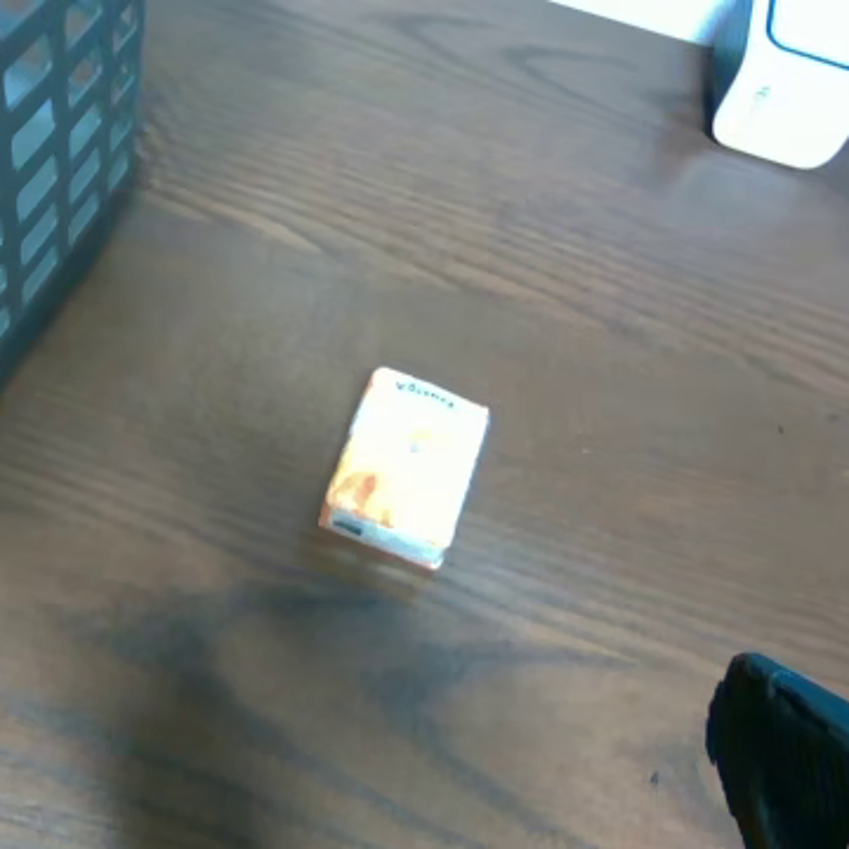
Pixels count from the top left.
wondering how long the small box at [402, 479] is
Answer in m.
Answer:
It comes to about 0.074 m.
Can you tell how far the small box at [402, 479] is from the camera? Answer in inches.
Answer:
That's 12.1 in.
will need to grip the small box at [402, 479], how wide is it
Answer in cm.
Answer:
Roughly 5.2 cm.
